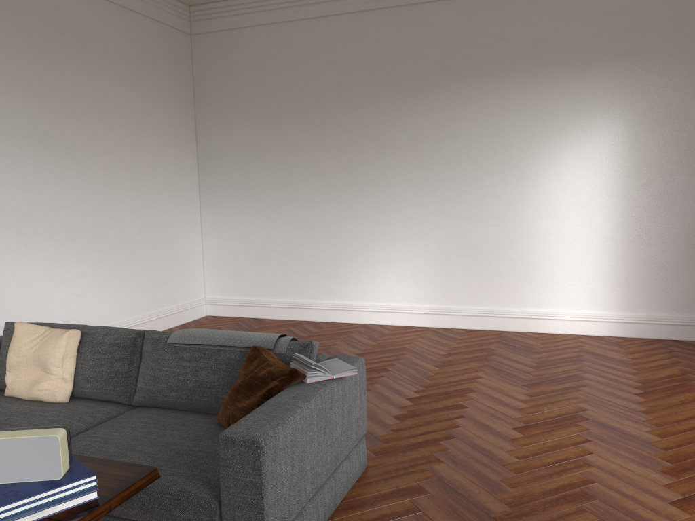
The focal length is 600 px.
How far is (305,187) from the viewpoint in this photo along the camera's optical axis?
742cm

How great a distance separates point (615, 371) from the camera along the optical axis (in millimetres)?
5161

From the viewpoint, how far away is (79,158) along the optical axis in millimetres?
6004

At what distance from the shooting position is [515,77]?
6.43m

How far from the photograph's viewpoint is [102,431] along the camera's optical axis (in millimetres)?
3060

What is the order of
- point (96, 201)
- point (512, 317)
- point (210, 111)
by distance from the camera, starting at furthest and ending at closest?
point (210, 111)
point (512, 317)
point (96, 201)

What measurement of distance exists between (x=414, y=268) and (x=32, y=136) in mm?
4162

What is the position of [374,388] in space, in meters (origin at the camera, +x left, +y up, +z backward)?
(-0.22, -0.93, -4.86)

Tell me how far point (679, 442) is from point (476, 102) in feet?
13.7

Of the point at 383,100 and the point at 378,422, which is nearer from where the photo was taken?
the point at 378,422

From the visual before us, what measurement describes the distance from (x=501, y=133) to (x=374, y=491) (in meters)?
4.57

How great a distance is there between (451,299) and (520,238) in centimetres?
104

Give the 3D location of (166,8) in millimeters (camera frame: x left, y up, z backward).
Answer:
(2161, 3169, -7189)

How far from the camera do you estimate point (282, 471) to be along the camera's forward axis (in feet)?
7.94

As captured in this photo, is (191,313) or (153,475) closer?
(153,475)

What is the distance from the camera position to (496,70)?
21.3 feet

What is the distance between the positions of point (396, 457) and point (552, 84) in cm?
452

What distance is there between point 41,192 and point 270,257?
9.43 feet

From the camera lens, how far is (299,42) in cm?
721

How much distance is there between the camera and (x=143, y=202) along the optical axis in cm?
692

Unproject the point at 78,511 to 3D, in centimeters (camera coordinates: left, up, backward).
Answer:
(69, -61, -155)

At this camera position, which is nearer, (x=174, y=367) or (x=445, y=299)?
(x=174, y=367)

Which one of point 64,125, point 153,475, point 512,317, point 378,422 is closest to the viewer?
point 153,475
